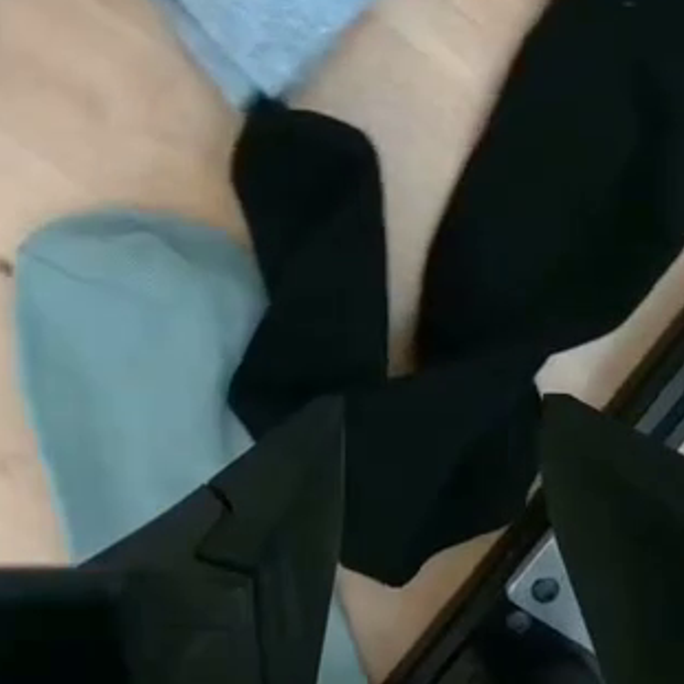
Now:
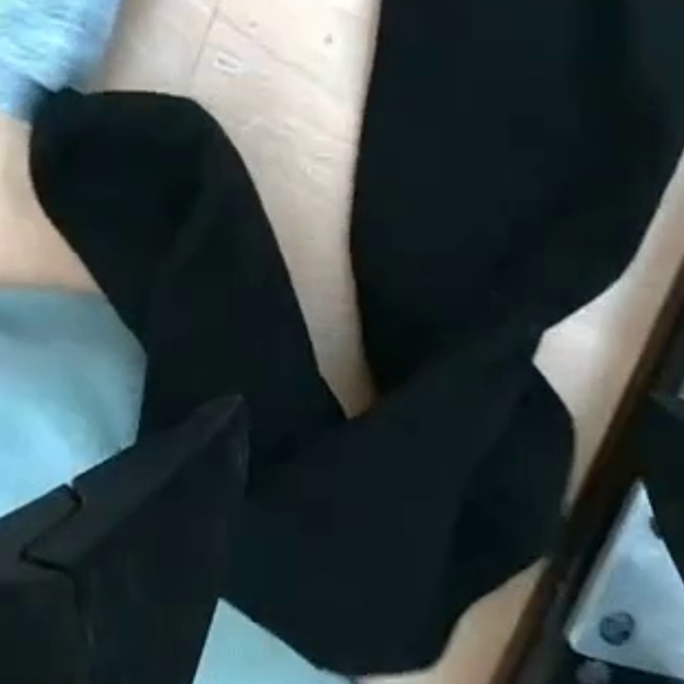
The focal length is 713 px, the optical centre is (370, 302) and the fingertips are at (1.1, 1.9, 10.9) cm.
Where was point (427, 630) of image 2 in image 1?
[404, 561]
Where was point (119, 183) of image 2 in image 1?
[291, 172]
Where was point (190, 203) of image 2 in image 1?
[336, 207]
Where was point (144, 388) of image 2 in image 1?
[260, 321]
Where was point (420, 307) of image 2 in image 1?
[468, 312]
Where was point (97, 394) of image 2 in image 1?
[229, 316]
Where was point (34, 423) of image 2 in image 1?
[181, 321]
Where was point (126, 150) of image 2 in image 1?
[304, 152]
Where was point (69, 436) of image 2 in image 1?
[202, 336]
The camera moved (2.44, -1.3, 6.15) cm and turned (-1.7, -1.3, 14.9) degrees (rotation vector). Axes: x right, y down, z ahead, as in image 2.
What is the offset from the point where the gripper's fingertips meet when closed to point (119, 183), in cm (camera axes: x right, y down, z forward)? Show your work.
Same point in image 1: (291, 172)
Lens distortion: small
With the camera's turn undone = (291, 172) rotated by (1.7, 1.3, -14.9) degrees = (273, 173)
Shift in x = 273 - 119 = 154 px
Pixels from centre = 273 - 370 = -97 px
Depth = (focal length · move right - pixels from centre · move ahead) / shift = (713 · 2.44 - (-97) · 6.15) / 154 = (1739.72 - (-596.55)) / 154 = 2336.27 / 154 = 15.2 cm
Right of the camera = (x - centre x) · depth / focal length = (119 - 370) · 15.2 / 713 = -5.4 cm
Down from the camera = (y - centre y) · depth / focal length = (183 - 302) · 15.2 / 713 = -2.5 cm
Offset = (right, down, depth) - fingertips = (-5.4, -2.5, 15.2) - (1.1, 1.9, 10.9) = (-6.5, -4.4, 4.3) cm
Would closing now pinch that exact spot? no
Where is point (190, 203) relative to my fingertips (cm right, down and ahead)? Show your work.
Same point in image 1: (336, 207)
Lens distortion: small
With the camera's turn undone = (336, 207) rotated by (1.7, 1.3, -14.9) degrees = (326, 196)
Shift in x = 326 - 190 = 136 px
Pixels from centre = 326 - 370 = -44 px
Depth = (focal length · move right - pixels from centre · move ahead) / shift = (713 · 2.44 - (-44) · 6.15) / 136 = (1739.72 - (-270.6)) / 136 = 2010.32 / 136 = 14.8 cm
Right of the camera = (x - centre x) · depth / focal length = (190 - 370) · 14.8 / 713 = -3.7 cm
Down from the camera = (y - centre y) · depth / focal length = (203 - 302) · 14.8 / 713 = -2.1 cm
Offset = (right, down, depth) - fingertips = (-3.7, -2.1, 14.8) - (1.1, 1.9, 10.9) = (-4.8, -4.0, 3.9) cm
Would closing now pinch that exact spot? no
